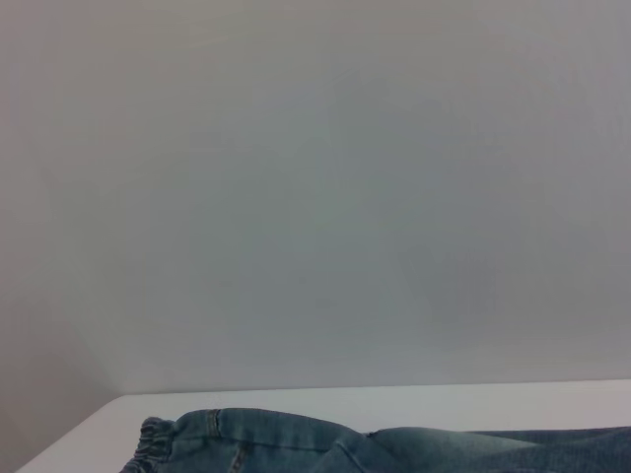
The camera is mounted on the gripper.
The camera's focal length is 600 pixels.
**In this image, which is closer: point column 345, row 162 or point column 514, row 150? Return JSON.**
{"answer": "point column 514, row 150"}

**In this image, which is closer: point column 503, row 212 or point column 313, row 319? Return JSON.**
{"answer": "point column 503, row 212"}

**Distance of point column 312, row 193 from the lens? Report lengths in millimetres. Return JSON.**
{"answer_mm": 483}

